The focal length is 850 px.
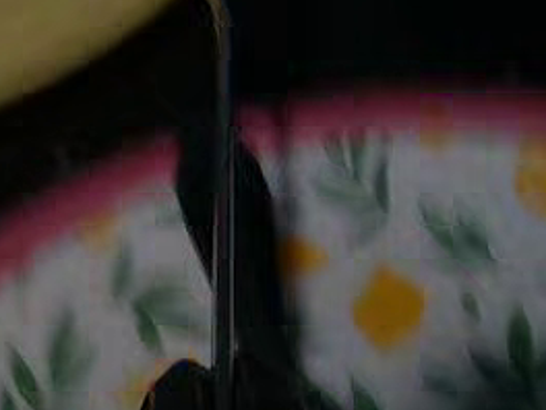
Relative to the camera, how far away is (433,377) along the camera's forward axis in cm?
14.9

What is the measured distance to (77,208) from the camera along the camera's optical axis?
187mm

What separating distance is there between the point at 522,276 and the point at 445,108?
0.05m

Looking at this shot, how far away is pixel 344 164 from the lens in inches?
7.36

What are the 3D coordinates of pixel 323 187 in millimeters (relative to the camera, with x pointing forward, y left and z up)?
(183, -11, 4)

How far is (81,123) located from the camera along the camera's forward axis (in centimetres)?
22.4

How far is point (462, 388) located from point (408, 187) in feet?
0.16

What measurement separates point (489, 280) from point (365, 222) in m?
0.03

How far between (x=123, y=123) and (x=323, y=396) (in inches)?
4.04

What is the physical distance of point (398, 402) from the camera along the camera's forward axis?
147 millimetres

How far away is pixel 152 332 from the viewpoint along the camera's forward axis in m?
0.16

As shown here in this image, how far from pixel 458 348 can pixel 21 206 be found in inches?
4.33

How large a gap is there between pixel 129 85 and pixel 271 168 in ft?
0.21

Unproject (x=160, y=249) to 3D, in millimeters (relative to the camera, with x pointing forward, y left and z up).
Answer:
(178, 24, -10)

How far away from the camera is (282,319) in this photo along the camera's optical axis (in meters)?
0.16

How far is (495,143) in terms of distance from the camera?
184 millimetres

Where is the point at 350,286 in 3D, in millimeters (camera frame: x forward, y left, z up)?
(166, -15, -16)

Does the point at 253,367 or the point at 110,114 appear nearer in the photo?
the point at 253,367

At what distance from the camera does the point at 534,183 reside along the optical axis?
17.6 centimetres
